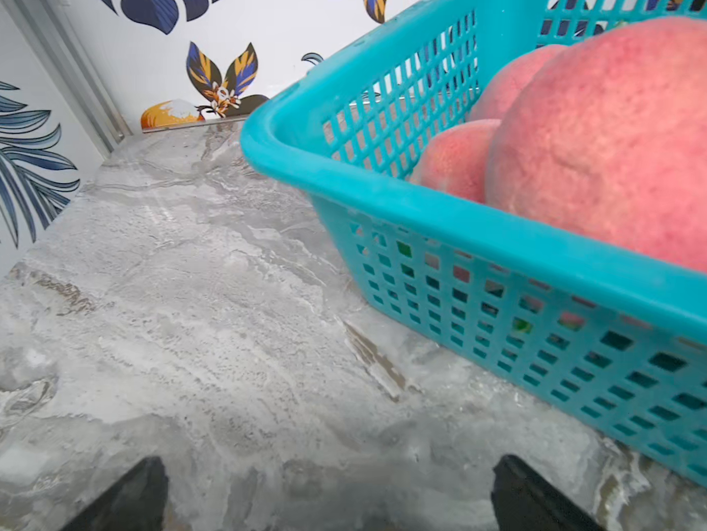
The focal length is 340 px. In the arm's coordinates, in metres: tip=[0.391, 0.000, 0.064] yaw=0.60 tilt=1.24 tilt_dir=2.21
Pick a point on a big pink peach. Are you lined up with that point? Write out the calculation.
Big pink peach: pixel (654, 147)
Going straight down, the gripper lands at: (350, 523)
Error right in the picture ≈ 0.079 m
Error up in the picture ≈ 0.041 m
Picture right, in the arm's axes = (cos(yaw), sin(yaw)) = (cos(0.60), sin(0.60)) = (0.825, 0.565)
Picture up, in the arm's axes = (-sin(yaw), cos(yaw)) = (-0.565, 0.825)
Move = error right * picture right + error up * picture up = 0.079 * (0.825, 0.565) + 0.041 * (-0.565, 0.825) = (0.042, 0.078) m
Target = tip + move = (0.391, 0.000) + (0.042, 0.078) = (0.433, 0.078) m
Distance to move = sqrt(0.042^2 + 0.078^2) = 0.089 m
Lined up (within 0.02 m)? 0.089 >= 0.02, so no
